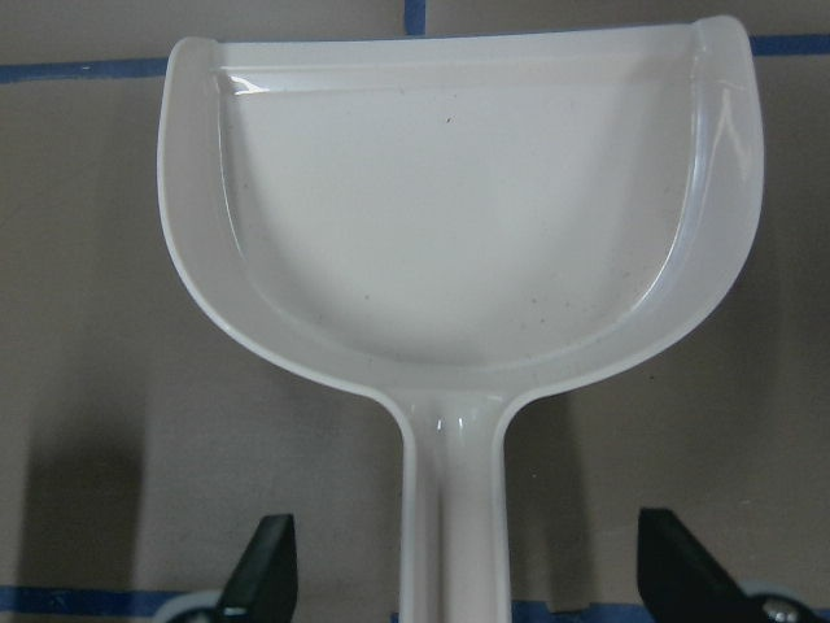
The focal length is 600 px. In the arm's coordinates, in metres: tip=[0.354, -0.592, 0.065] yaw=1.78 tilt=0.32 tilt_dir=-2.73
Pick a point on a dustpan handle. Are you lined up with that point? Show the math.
Dustpan handle: at (448, 519)
Where the gripper would land: (463, 517)
Error right in the image ~ -0.005 m
Error up in the image ~ -0.001 m
Image right, in the arm's axes = (cos(yaw), sin(yaw)) = (cos(1.78), sin(1.78)) = (-0.208, 0.978)
Image up, in the arm's axes = (-sin(yaw), cos(yaw)) = (-0.978, -0.208)
Move = error right * image right + error up * image up = -0.005 * (-0.208, 0.978) + (-0.001) * (-0.978, -0.208) = (0.002, -0.005) m
New position = tip + move = (0.354, -0.592) + (0.002, -0.005) = (0.356, -0.597) m
Length of the move = sqrt(0.002**2 + (-0.005)**2) = 0.005 m
Lined up (within 0.02 m)? 0.005 < 0.02, so yes
